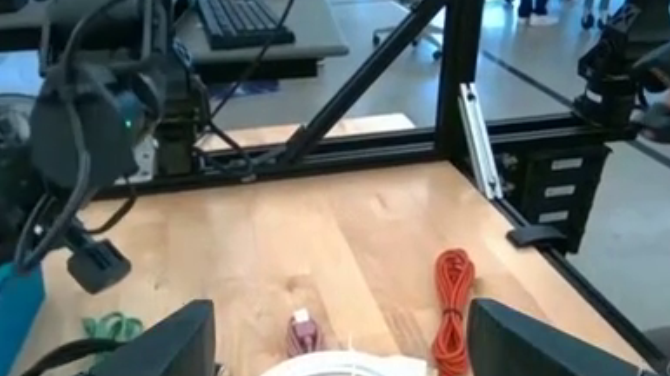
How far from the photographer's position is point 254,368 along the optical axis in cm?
43.6

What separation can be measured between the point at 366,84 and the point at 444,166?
0.150 m

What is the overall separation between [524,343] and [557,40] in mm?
4476

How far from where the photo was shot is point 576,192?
83.9 centimetres

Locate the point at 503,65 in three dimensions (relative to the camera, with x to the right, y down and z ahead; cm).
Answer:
(103.8, -75.8, 365.0)

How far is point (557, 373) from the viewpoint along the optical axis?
79 millimetres

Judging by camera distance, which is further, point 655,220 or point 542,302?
point 655,220

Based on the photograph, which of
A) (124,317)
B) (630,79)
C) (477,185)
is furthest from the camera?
(630,79)

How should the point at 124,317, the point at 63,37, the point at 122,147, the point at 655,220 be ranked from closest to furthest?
the point at 122,147, the point at 63,37, the point at 124,317, the point at 655,220

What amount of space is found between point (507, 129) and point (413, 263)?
0.338 meters

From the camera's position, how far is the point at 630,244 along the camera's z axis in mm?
2008

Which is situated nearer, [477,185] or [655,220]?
[477,185]

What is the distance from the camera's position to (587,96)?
0.826 m

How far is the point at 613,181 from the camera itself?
95.33 inches

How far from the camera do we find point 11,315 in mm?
432

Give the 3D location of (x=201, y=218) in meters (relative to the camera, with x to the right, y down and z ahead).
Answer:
(-0.154, 0.035, 0.635)

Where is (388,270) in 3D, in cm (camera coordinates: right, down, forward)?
(5.1, 8.1, 55.5)

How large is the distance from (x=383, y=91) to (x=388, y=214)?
8.764 ft

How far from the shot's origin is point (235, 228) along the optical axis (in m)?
0.616

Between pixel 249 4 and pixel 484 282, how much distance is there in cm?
85.8

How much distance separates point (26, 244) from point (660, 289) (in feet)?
6.240

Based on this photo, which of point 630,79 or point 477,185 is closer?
point 477,185

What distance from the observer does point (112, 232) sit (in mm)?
607
